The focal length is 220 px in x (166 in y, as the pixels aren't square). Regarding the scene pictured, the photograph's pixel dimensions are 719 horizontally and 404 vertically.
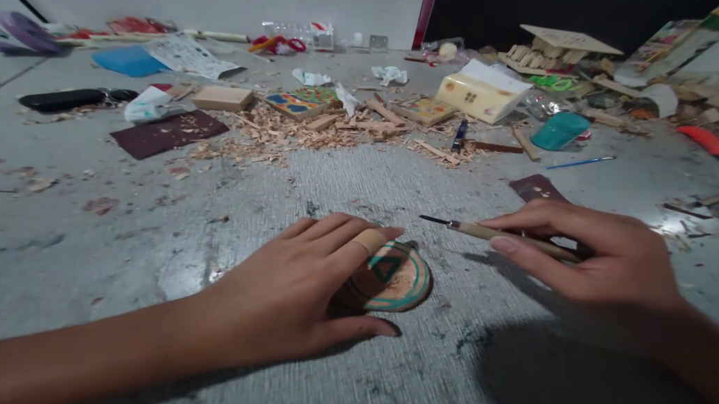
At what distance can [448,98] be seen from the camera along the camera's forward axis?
0.418 m

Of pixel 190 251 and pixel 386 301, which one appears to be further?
pixel 190 251

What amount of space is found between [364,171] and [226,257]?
198 millimetres

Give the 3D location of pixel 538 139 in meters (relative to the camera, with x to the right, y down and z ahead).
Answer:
(0.321, -0.150, 0.371)

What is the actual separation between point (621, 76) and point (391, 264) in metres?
1.111

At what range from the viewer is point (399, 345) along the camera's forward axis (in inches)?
6.76

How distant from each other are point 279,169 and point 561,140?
0.444 m

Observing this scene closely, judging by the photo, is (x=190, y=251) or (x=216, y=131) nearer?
(x=190, y=251)

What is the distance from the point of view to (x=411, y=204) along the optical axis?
268 mm

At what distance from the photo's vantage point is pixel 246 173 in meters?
0.296

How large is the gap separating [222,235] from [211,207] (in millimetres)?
48

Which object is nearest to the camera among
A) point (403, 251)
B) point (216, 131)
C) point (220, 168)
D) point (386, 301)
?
point (386, 301)

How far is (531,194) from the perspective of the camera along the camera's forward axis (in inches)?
11.07

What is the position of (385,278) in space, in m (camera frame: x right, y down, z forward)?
(0.023, 0.089, 0.193)

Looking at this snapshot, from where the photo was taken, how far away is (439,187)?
291 mm

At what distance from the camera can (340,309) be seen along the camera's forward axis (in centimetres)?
19.2

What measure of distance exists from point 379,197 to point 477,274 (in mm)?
154

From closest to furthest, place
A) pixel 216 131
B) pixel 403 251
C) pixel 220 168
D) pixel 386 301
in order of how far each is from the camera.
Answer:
1. pixel 386 301
2. pixel 403 251
3. pixel 220 168
4. pixel 216 131

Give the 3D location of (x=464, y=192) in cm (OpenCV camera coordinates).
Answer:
(14.2, -1.7, 28.7)

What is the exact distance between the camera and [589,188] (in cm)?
30.2

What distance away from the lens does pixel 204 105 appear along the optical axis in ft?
1.236

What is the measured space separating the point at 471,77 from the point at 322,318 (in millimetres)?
522
